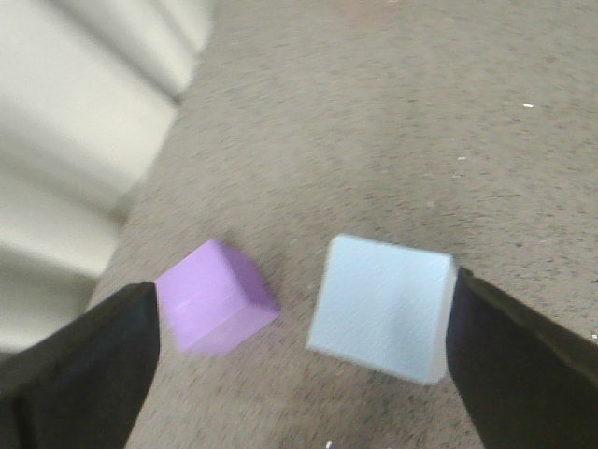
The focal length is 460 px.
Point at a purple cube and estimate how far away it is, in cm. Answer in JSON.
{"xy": [215, 298], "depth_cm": 31.7}
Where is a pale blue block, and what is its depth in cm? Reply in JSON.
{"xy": [383, 311], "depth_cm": 21.4}
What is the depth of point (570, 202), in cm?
31.7
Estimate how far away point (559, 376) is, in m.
0.071
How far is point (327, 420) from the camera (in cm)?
32.3
